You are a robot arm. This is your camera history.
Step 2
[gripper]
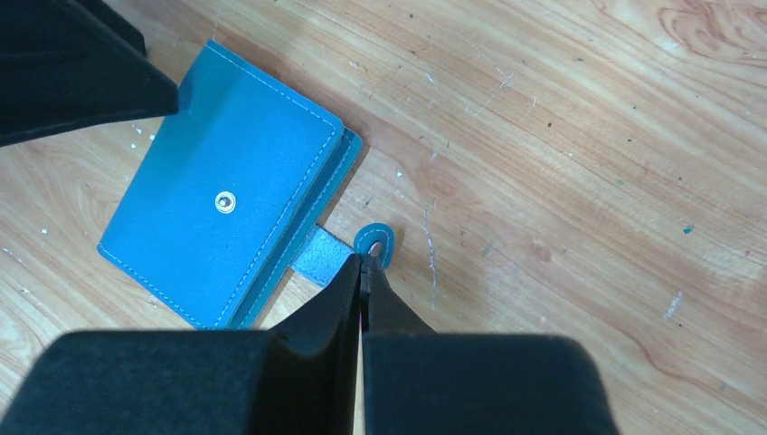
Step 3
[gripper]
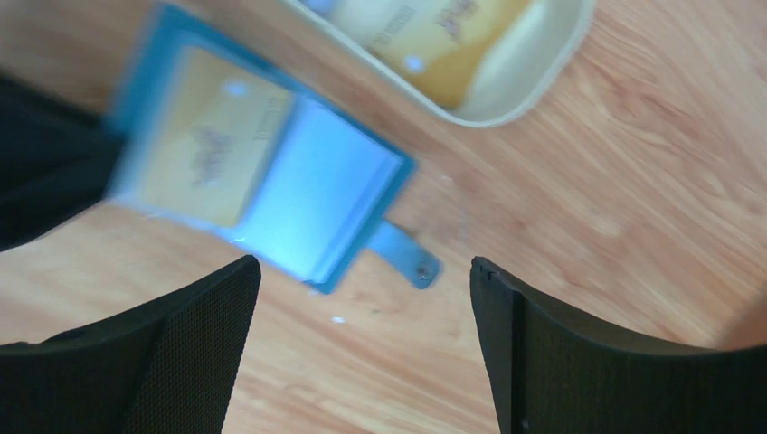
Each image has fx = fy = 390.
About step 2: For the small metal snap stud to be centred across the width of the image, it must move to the right.
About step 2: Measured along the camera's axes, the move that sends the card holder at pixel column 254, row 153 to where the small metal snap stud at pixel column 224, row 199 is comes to 0.013 m left, 0.018 m down and 0.003 m forward.
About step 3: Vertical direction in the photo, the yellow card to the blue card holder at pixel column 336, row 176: down.
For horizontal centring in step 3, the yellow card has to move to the right.
